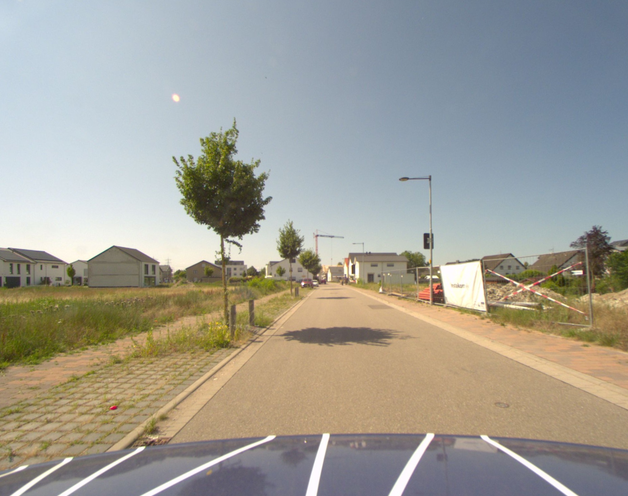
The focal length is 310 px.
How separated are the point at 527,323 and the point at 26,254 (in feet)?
321

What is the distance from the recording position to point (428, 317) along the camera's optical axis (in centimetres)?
1161

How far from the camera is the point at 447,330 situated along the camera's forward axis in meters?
8.80

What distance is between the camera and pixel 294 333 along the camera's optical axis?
30.5ft

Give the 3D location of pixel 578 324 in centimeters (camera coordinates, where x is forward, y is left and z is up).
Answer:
(761, -694, -201)

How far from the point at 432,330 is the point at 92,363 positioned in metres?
8.42

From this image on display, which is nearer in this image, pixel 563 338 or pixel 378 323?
pixel 563 338

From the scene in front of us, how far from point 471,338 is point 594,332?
2443mm

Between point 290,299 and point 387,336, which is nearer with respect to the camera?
point 387,336

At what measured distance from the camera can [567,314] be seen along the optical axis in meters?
7.88

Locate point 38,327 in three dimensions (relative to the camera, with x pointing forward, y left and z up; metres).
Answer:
(6.55, 5.73, -1.66)

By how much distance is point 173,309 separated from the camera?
13383 millimetres

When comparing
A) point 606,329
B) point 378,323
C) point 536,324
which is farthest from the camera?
point 378,323

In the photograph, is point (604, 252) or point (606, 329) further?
point (604, 252)

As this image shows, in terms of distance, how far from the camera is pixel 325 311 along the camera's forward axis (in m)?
14.8

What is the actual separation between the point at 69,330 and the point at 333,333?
6517 mm

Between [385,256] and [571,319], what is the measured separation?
70943 millimetres

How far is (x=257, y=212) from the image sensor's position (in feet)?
29.2

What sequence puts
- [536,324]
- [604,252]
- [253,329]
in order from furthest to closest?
1. [604,252]
2. [253,329]
3. [536,324]

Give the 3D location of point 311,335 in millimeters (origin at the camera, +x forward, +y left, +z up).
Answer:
(8856, 50, -2573)

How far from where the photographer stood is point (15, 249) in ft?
244

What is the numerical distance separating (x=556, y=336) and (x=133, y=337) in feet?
35.5

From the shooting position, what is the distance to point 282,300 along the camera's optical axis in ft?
70.5
